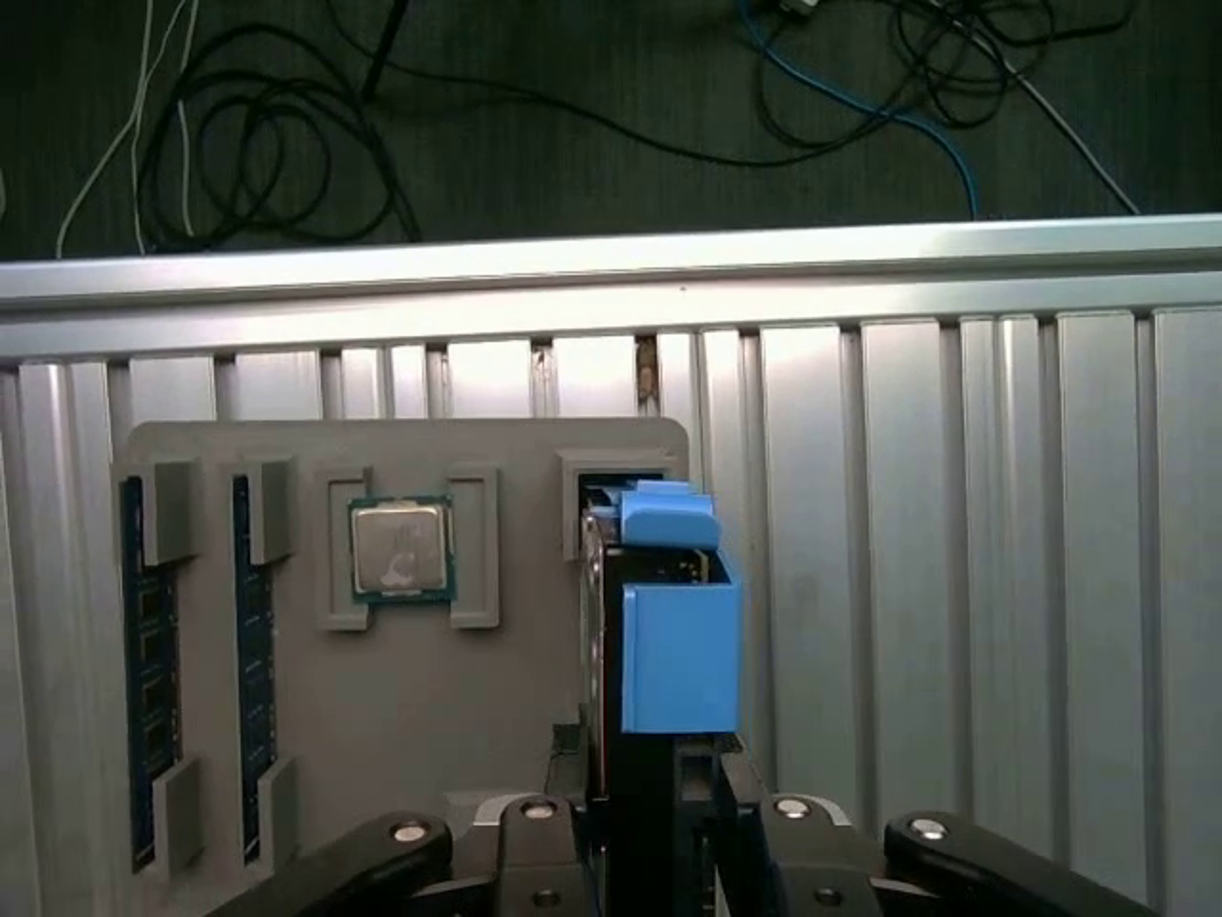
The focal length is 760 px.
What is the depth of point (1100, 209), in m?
1.148
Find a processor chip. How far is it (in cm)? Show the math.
Position in the image: (401, 535)
Endpoints: (400, 499), (400, 600)
Size in pixels = 600 - 499 = 101 px
Actual size ≈ 3.7 cm
Distance = focal length · actual size / size in pixels = 760 · 3.7 / 101 = 27.8 cm
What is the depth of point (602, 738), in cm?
12.9
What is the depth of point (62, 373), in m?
0.283
